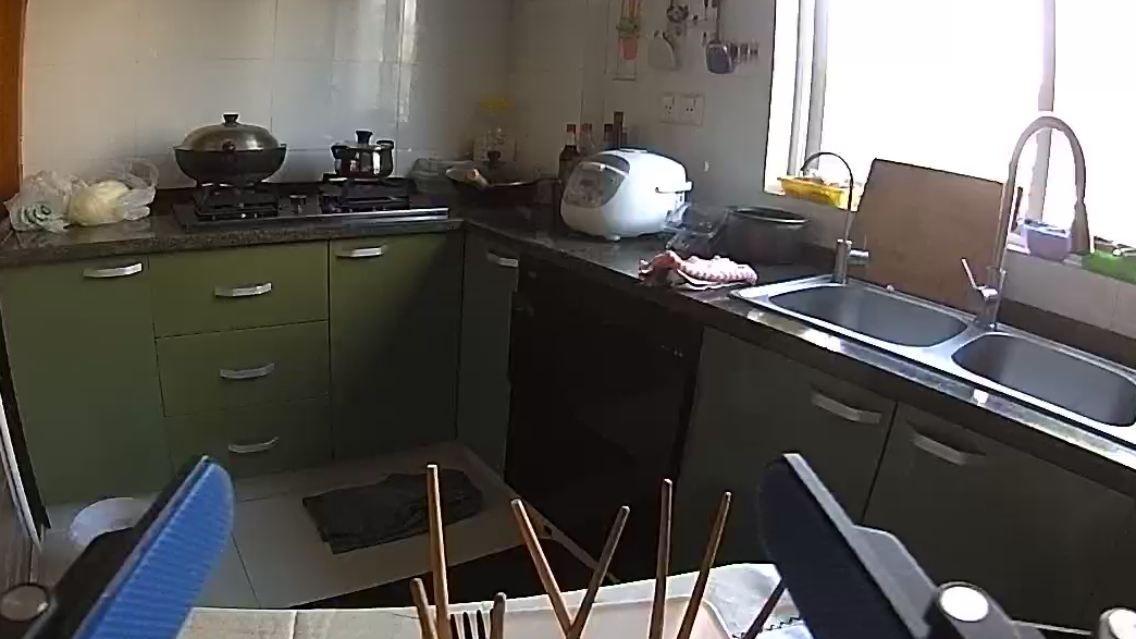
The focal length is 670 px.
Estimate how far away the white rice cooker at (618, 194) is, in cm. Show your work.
True size ≈ 32.6 cm
Edges: (562, 185), (687, 206)
Apparent size = √((687 - 562)² + (206 - 185)²) = 127 px
Depth = focal length · true size / apparent size = 670 · 32.6 / 127 = 172.0 cm
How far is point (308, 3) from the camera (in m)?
2.005
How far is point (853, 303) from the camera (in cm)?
123.2
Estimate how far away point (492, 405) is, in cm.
185.6
